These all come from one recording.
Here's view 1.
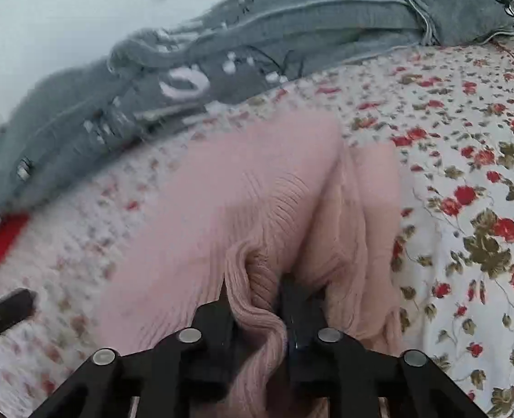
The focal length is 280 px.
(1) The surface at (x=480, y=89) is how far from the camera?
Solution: roughly 23.2cm
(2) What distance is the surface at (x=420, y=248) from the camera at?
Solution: roughly 14.4cm
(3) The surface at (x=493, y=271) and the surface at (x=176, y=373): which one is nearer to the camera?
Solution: the surface at (x=176, y=373)
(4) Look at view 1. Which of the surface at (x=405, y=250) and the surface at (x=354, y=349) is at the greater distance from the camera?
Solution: the surface at (x=405, y=250)
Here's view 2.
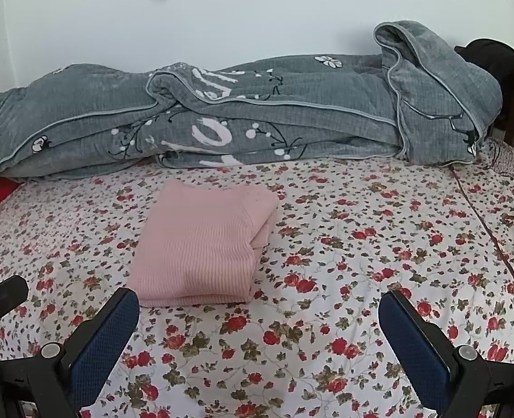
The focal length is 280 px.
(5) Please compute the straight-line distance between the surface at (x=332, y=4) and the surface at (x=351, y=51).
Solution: roughly 17.9cm
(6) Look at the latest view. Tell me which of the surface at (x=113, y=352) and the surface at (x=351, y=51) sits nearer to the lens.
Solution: the surface at (x=113, y=352)
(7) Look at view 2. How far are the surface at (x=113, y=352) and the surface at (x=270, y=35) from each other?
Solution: roughly 95.0cm
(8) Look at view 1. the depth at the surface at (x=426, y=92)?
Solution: roughly 27.5cm
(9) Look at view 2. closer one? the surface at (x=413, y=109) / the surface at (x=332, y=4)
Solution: the surface at (x=413, y=109)
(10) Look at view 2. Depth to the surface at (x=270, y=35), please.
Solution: roughly 79.8cm
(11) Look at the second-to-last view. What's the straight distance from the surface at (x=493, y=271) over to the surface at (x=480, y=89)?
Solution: roughly 25.3cm
